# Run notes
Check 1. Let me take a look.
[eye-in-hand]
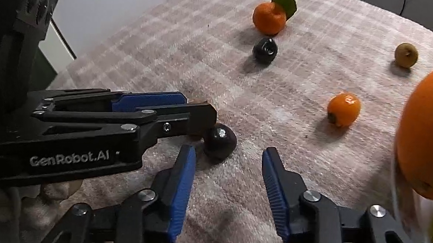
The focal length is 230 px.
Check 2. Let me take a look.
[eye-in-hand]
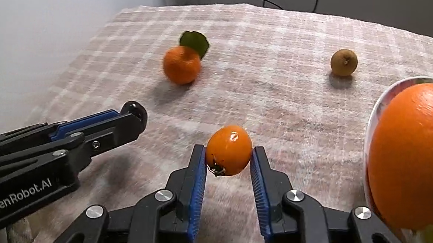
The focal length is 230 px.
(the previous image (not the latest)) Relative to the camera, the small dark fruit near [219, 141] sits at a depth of 0.150 metres.
